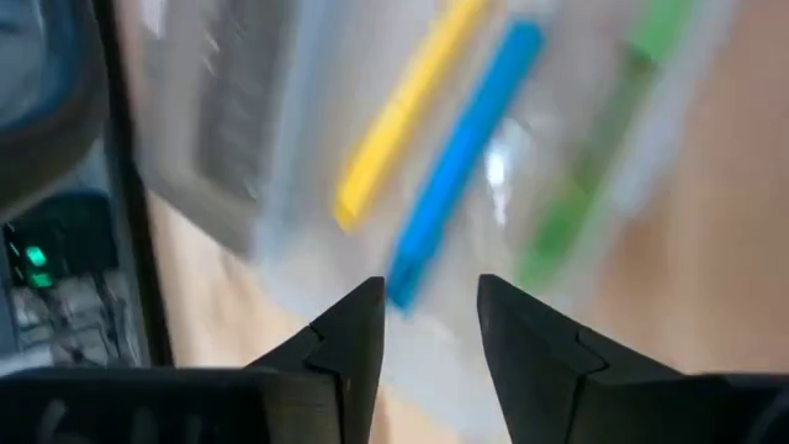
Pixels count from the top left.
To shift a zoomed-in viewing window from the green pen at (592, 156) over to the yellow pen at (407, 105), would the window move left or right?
Left.
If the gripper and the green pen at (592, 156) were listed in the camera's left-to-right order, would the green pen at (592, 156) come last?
Yes.
